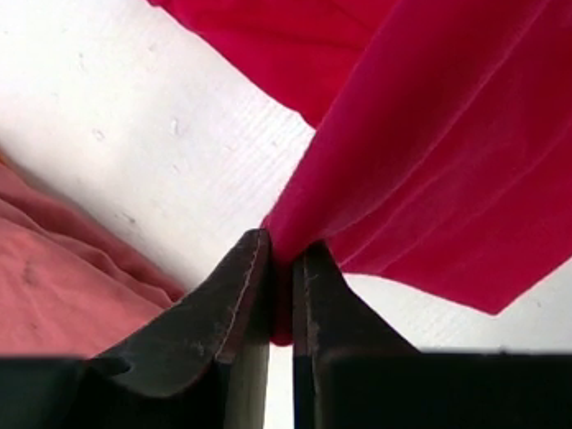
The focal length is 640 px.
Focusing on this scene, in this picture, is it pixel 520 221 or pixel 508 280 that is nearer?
pixel 520 221

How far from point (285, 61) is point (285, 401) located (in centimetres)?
18.4

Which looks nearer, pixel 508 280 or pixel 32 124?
pixel 508 280

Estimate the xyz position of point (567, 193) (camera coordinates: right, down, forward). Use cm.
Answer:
(11.2, -0.8, 24.9)

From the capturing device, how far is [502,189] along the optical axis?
24.0 cm

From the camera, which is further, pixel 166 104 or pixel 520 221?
pixel 166 104

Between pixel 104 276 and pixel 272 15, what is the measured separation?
0.148 meters

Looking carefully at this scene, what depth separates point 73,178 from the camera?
0.341 meters

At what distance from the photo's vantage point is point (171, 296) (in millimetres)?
340

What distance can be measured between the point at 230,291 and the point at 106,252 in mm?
248

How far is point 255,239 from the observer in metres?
0.135

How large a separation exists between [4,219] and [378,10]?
0.652 ft

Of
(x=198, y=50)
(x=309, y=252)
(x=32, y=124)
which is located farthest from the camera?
(x=32, y=124)

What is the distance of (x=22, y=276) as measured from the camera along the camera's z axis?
1.020 feet

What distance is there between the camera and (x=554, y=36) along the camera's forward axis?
0.209 m

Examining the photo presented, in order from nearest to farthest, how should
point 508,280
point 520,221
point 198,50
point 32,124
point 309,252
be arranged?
point 309,252 < point 520,221 < point 508,280 < point 198,50 < point 32,124

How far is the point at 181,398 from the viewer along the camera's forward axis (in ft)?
0.202

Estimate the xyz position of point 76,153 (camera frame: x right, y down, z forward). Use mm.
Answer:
(-108, -32, 335)

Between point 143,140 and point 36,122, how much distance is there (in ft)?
0.198

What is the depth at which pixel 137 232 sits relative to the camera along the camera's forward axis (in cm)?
34.3

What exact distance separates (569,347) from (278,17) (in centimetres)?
20.5

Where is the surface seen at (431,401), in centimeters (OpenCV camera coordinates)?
(0.9, 1.1, 3.8)

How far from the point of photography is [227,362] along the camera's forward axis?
0.269 feet
